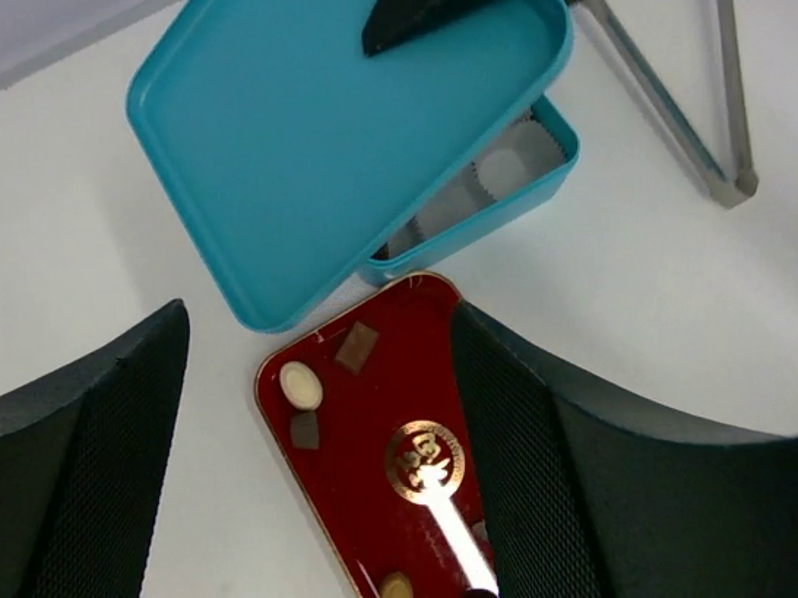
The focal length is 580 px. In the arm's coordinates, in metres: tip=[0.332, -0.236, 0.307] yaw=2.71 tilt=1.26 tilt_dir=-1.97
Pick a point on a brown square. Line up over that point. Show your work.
Brown square: at (357, 345)
Where the gripper would land: (358, 423)
Error right in the image ≈ 0.001 m
Error up in the image ≈ 0.052 m
Image right, in the arm's axes = (cos(yaw), sin(yaw)) = (cos(2.71), sin(2.71)) = (-0.908, 0.418)
Image up, in the arm's axes = (-sin(yaw), cos(yaw)) = (-0.418, -0.908)
Move = error right × image right + error up × image up = 0.001 × (-0.908, 0.418) + 0.052 × (-0.418, -0.908) = (-0.023, -0.047) m
Target = tip + move = (0.332, -0.236) + (-0.023, -0.047) = (0.309, -0.283) m
Length of the move = √((-0.023)² + (-0.047)²) = 0.052 m
Lined up before moving (within 0.02 m)? 0.052 ≥ 0.02, so no
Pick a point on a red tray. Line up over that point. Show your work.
Red tray: at (390, 418)
Where the gripper would land: (358, 423)
Error right in the image ≈ 0.024 m
Error up in the image ≈ 0.003 m
Image right, in the arm's axes = (cos(yaw), sin(yaw)) = (cos(2.71), sin(2.71)) = (-0.908, 0.418)
Image up, in the arm's axes = (-sin(yaw), cos(yaw)) = (-0.418, -0.908)
Move = error right × image right + error up × image up = 0.024 × (-0.908, 0.418) + 0.003 × (-0.418, -0.908) = (-0.023, 0.007) m
Target = tip + move = (0.332, -0.236) + (-0.023, 0.007) = (0.309, -0.229) m
Length of the move = √((-0.023)² + 0.007²) = 0.024 m
Lined up before moving (within 0.02 m)? 0.024 ≥ 0.02, so no
